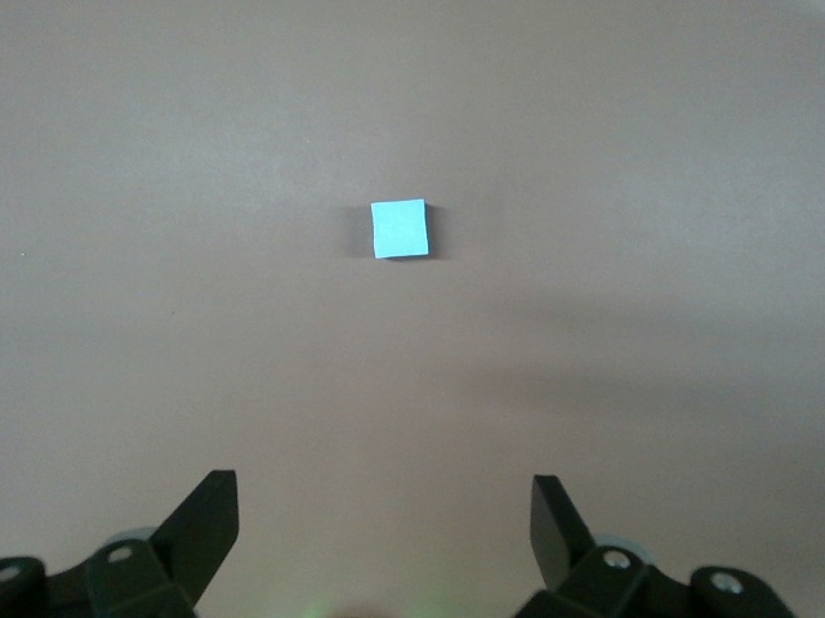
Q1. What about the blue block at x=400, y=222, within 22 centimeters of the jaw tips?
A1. No.

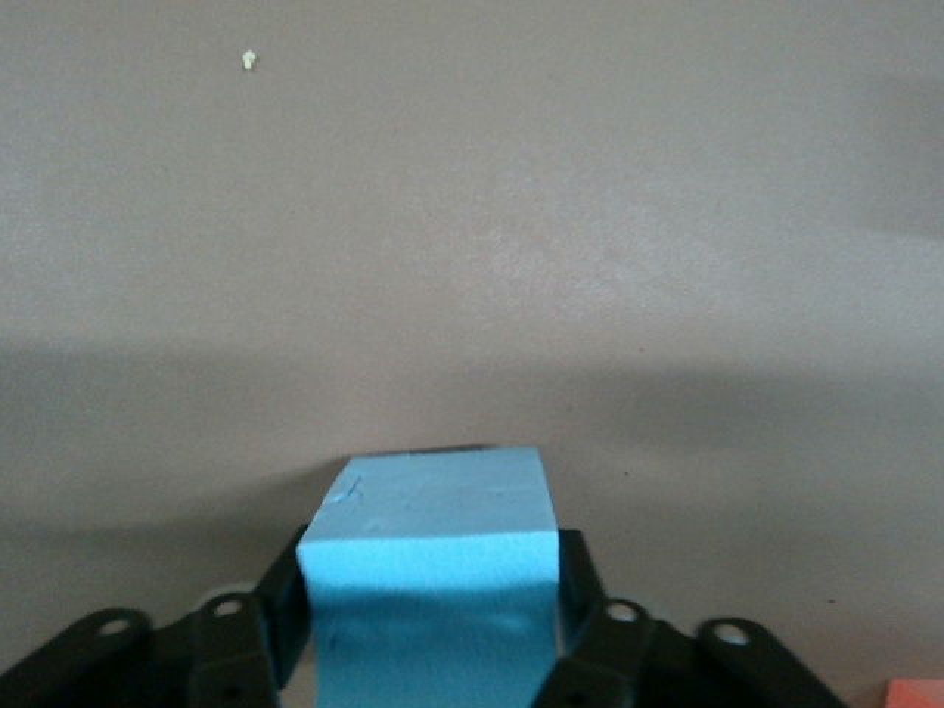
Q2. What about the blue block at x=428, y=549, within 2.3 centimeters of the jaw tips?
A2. No.

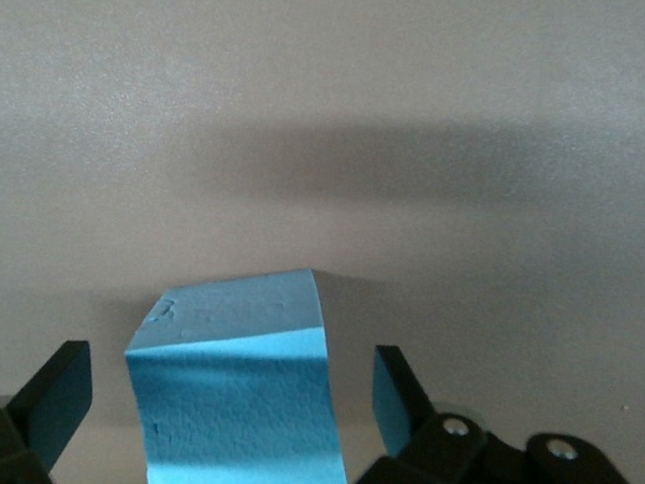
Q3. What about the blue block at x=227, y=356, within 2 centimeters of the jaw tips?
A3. No.

